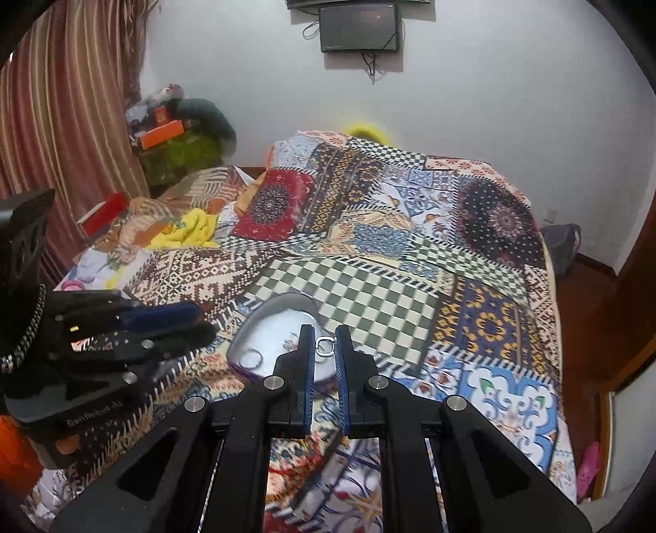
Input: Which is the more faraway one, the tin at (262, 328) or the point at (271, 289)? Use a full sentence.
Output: Of the tin at (262, 328) and the point at (271, 289), the one sitting further away is the point at (271, 289).
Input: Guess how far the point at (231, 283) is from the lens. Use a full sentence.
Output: The point at (231, 283) lies at roughly 0.316 m from the camera.
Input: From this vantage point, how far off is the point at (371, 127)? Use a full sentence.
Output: The distance from the camera to the point at (371, 127) is 1.209 m.
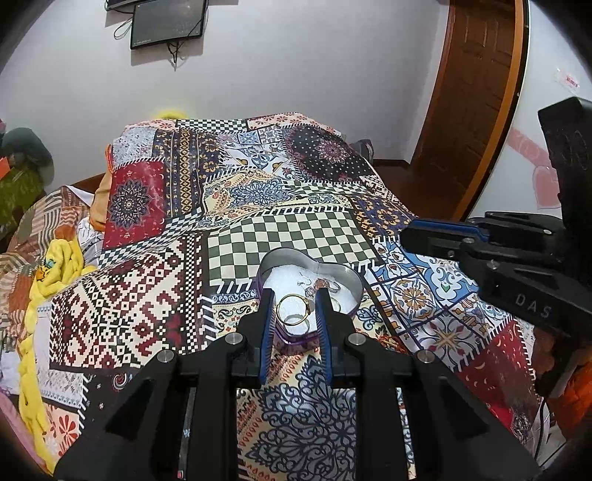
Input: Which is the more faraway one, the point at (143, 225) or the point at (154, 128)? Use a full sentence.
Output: Of the point at (143, 225) and the point at (154, 128), the one sitting further away is the point at (154, 128).
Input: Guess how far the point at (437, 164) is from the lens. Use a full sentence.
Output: The point at (437, 164) lies at roughly 1.674 m from the camera.
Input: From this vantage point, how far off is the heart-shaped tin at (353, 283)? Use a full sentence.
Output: The distance from the camera to the heart-shaped tin at (353, 283) is 0.216 m.
